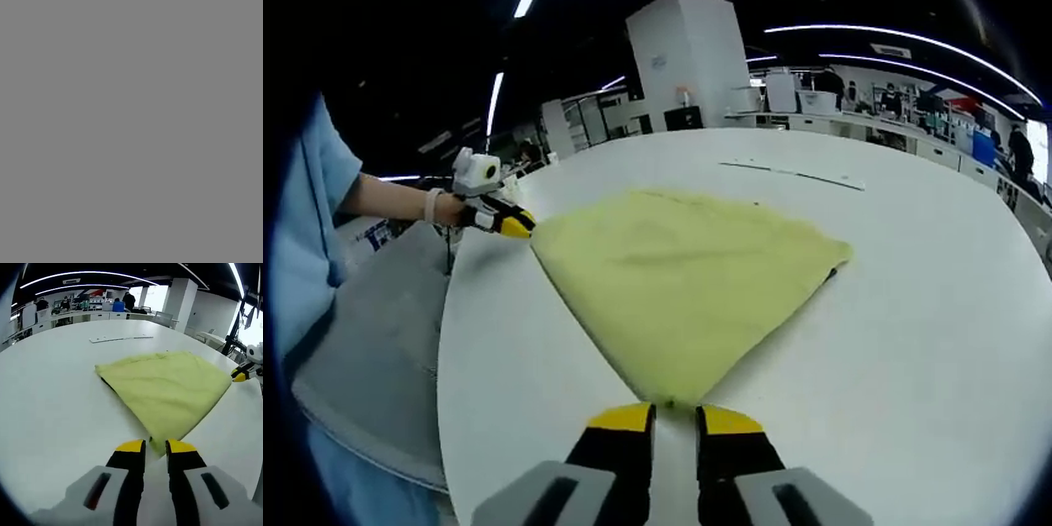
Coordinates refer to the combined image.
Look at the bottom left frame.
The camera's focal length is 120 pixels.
distance camera to the spot at [204, 313]:
3245 millimeters.
the spot at [234, 453] vs the spot at [107, 319] nearer:
The spot at [234, 453].
nearer item, the spot at [233, 326] vs the spot at [174, 428]:
The spot at [174, 428].
the spot at [107, 319] → the spot at [233, 326] length:
2151 millimeters.
